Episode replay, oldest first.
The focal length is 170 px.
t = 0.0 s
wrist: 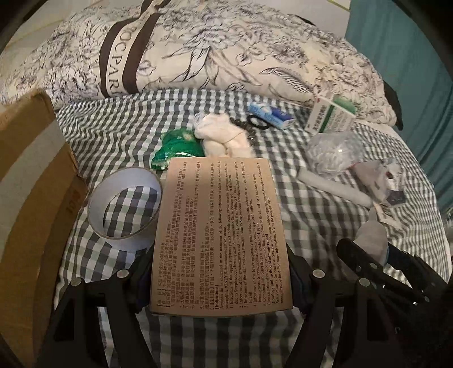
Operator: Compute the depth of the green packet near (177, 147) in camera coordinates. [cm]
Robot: It's 19.4 centimeters away.
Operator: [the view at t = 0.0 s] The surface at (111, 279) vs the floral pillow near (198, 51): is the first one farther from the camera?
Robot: No
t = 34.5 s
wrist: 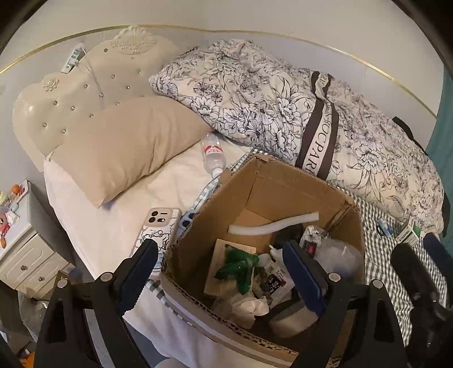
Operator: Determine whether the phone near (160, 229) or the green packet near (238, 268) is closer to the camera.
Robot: the green packet
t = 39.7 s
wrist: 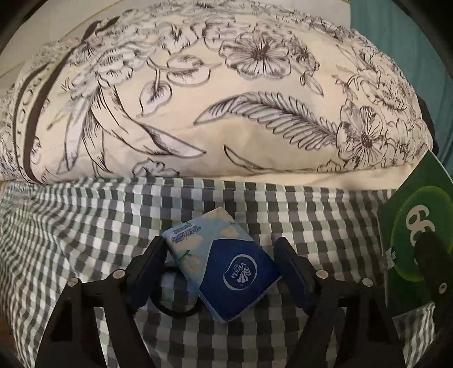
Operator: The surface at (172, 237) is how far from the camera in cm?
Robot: It's roughly 10.8 centimeters from the lens.
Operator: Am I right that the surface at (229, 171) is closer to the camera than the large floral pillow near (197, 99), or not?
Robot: No
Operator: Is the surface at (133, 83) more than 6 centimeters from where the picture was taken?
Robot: Yes
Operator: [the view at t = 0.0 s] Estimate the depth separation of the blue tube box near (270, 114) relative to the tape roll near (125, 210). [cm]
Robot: The gap is 9.6 centimeters.
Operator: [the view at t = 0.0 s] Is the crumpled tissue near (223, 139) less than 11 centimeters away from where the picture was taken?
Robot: No
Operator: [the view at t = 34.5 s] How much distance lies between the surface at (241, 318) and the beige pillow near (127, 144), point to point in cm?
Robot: About 44.2 centimeters.
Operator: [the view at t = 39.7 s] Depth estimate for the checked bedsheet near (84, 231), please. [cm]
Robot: The checked bedsheet near (84, 231) sits about 12.8 centimeters away.
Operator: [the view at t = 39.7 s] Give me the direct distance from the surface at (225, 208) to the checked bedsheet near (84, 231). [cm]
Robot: About 13.8 centimeters, straight-line.
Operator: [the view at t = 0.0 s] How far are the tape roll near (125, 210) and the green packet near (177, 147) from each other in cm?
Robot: Best guess: 9.2 centimeters.
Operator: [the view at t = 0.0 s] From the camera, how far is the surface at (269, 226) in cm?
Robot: Estimated at 9.5 centimeters.
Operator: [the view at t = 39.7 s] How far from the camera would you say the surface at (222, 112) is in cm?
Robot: 12.7 centimeters or so.
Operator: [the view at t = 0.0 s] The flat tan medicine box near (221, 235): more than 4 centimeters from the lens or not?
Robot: Yes
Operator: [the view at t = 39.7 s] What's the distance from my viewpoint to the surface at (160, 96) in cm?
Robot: 12.3 centimeters from the camera.
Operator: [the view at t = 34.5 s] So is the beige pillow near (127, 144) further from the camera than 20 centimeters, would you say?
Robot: Yes
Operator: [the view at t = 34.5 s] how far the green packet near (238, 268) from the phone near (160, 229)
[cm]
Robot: Around 17.5 centimeters.
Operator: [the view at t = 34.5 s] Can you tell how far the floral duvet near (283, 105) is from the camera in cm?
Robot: Somewhere near 51.3 centimeters.
